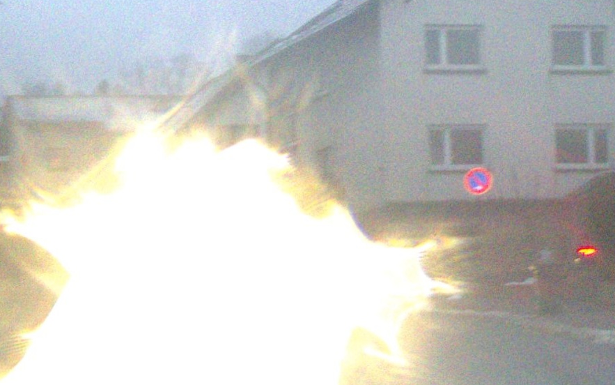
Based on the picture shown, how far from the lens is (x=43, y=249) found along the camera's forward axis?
1562 inches

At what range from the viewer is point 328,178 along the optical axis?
70.6 metres

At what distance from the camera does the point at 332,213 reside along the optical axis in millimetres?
70303

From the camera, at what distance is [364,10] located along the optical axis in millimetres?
71042

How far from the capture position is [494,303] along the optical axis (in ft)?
177

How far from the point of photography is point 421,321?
54.1 m
